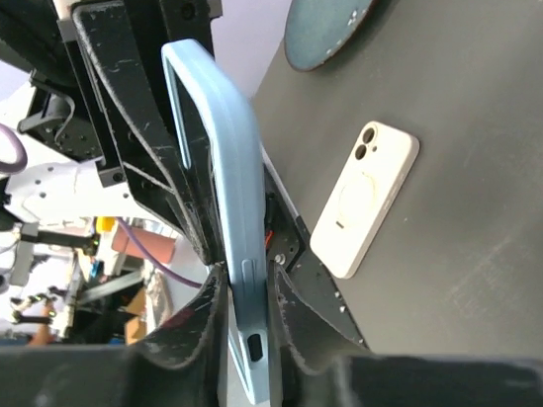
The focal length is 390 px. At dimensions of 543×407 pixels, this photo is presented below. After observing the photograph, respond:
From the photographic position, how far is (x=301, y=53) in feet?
1.752

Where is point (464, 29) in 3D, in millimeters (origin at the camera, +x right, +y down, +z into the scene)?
(162, -147, 333)

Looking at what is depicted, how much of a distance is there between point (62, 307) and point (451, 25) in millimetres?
3180

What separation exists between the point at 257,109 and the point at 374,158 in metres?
0.349

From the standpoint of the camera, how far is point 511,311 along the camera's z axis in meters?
0.246

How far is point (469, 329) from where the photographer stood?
0.874 feet

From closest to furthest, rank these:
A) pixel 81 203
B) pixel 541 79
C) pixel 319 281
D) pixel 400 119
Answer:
pixel 541 79 < pixel 400 119 < pixel 319 281 < pixel 81 203

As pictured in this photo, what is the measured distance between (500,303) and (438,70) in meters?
0.206

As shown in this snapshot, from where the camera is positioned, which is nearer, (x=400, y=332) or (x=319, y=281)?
(x=400, y=332)

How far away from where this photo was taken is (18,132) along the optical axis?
323 millimetres

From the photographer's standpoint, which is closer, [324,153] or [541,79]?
[541,79]

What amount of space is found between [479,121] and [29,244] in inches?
32.35

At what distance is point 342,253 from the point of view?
383mm

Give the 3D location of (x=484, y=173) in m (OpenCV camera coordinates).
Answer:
(0.155, -0.022, 0.286)

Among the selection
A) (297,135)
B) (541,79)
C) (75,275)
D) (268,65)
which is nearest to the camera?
(541,79)

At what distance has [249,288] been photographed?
0.123 meters

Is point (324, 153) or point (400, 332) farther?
point (324, 153)

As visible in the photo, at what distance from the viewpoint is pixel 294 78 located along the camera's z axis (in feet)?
1.917

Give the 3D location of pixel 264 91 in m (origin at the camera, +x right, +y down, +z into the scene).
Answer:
(-0.012, -0.191, 0.671)

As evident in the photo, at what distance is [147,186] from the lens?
0.213m

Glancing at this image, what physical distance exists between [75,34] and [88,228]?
56.18 inches

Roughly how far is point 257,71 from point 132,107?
0.587 metres

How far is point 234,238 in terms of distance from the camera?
0.111 m
